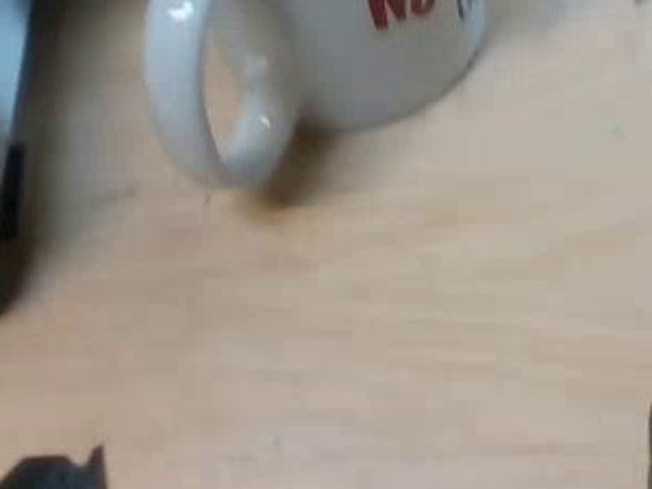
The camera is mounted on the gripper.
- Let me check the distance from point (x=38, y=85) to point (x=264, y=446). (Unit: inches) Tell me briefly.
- Straight line: 6.0in.
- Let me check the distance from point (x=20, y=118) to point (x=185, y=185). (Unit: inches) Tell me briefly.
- Straight line: 2.5in.
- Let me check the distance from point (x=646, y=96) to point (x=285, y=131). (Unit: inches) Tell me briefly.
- Straight line: 3.9in.
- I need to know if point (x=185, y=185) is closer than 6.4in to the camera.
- no
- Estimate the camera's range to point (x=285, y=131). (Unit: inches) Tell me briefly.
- 14.0in or so.
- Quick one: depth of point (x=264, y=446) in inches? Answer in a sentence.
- I'd say 12.7in.
